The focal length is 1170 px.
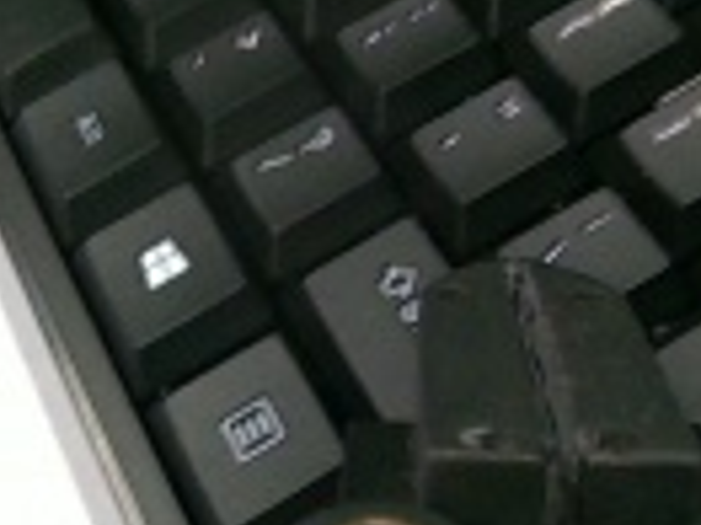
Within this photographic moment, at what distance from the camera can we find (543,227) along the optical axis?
0.408ft

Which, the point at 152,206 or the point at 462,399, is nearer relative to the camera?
the point at 462,399

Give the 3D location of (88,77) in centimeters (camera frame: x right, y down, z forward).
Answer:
(-3.4, -2.4, 15.2)

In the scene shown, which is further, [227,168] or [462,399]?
[227,168]

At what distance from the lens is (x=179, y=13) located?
0.153m

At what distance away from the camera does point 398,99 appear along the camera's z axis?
13.9 centimetres

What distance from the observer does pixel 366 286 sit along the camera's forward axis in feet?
0.415

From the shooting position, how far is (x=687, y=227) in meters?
0.122

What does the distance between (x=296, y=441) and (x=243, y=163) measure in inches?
1.42

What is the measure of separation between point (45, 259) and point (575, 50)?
6.8cm

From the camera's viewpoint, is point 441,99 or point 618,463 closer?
point 618,463

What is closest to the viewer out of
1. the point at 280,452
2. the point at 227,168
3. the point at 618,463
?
the point at 618,463

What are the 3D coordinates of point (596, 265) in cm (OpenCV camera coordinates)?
(2.6, 0.0, 12.1)

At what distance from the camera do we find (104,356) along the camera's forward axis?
13.3cm

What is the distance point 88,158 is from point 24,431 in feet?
0.114

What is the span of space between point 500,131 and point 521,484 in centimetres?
6.8

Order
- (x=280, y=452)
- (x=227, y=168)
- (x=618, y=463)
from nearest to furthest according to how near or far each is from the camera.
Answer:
(x=618, y=463) → (x=280, y=452) → (x=227, y=168)

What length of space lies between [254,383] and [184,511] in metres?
0.015

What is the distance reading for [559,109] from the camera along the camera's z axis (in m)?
0.136

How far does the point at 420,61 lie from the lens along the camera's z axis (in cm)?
14.0

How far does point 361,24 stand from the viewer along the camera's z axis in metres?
0.144

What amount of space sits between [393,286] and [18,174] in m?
0.054

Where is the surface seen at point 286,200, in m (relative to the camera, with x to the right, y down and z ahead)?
(-0.007, -0.007, 0.134)
